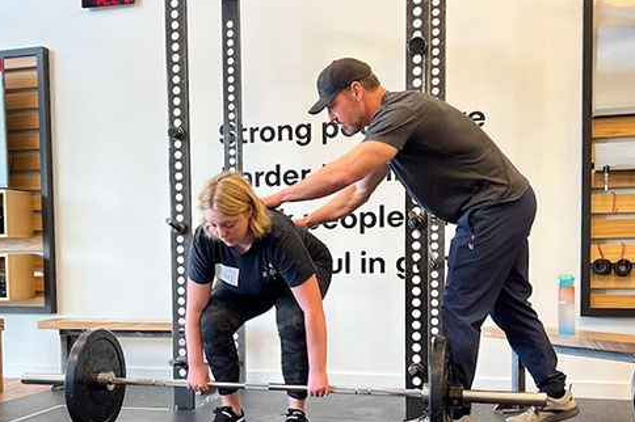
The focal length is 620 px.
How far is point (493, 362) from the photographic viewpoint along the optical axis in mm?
3575

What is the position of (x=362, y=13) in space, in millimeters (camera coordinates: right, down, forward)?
(273, -1191, 3721)

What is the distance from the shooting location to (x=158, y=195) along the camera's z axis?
4.05 meters

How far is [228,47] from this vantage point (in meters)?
3.37

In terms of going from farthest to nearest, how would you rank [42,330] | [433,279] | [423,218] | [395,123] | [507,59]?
[42,330] > [507,59] > [433,279] > [423,218] > [395,123]

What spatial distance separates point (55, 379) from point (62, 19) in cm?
276

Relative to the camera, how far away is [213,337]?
229 centimetres

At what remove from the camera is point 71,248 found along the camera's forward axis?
4174 mm

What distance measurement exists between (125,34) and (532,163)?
272cm

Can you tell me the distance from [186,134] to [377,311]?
1645 millimetres

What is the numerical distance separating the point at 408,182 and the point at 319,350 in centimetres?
68

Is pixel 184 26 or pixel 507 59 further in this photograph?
pixel 507 59

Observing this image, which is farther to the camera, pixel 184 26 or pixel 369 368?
pixel 369 368

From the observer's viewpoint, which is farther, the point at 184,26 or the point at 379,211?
the point at 379,211

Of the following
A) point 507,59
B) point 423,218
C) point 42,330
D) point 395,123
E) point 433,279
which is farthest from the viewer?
point 42,330

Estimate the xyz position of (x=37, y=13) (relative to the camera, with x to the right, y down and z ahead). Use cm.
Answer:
(-192, -135, 423)

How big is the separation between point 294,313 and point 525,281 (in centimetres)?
87

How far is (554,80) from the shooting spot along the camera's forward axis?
3.47m

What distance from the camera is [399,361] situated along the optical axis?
3.67 metres

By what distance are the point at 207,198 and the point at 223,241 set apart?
190 millimetres

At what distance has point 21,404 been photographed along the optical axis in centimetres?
341

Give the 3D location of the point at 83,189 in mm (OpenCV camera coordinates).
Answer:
(-1581, -146, 4154)

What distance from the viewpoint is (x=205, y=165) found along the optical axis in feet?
12.9
